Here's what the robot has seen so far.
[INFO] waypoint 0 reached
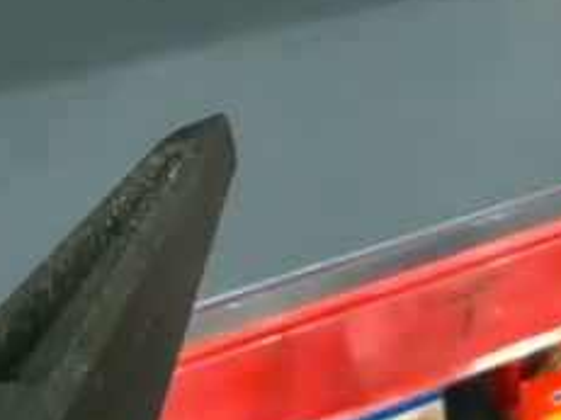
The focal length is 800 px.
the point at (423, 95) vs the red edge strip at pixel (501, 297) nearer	The red edge strip at pixel (501, 297)
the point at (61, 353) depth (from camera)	90 mm
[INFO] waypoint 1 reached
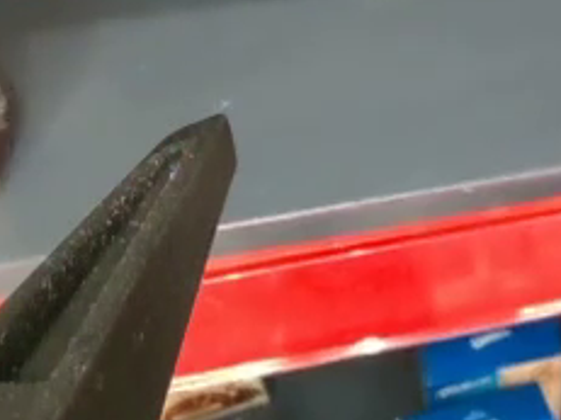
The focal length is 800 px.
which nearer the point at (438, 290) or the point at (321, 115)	The point at (438, 290)
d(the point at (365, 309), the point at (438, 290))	23 mm
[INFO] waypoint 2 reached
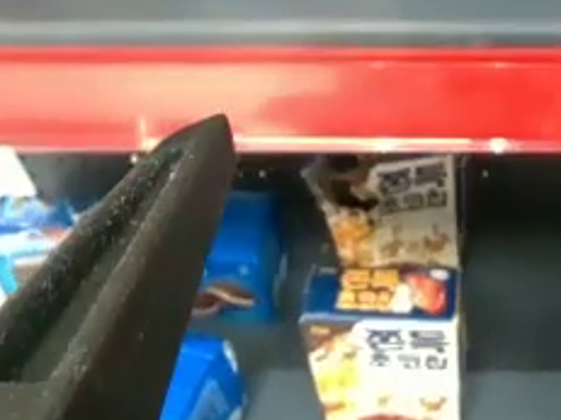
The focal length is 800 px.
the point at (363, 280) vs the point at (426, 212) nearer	The point at (363, 280)
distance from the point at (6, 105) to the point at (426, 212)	344 mm
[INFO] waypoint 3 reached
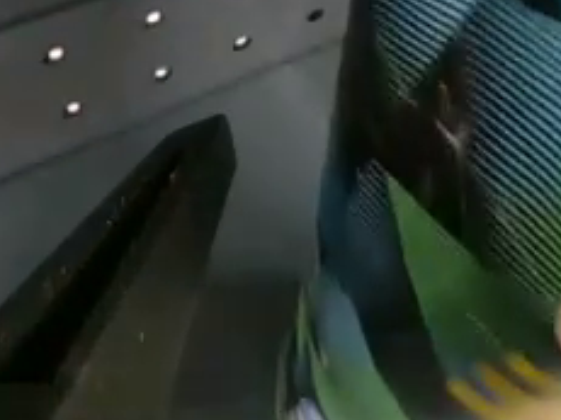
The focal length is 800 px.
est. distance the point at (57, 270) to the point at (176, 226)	16 mm
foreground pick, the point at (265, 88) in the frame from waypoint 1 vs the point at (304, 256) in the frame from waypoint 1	The point at (304, 256) in the frame from waypoint 1
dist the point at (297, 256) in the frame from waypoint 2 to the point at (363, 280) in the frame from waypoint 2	191 mm
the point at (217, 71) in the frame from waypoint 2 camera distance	304 mm
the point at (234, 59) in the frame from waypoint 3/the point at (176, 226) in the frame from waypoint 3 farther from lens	The point at (234, 59) in the frame from waypoint 3
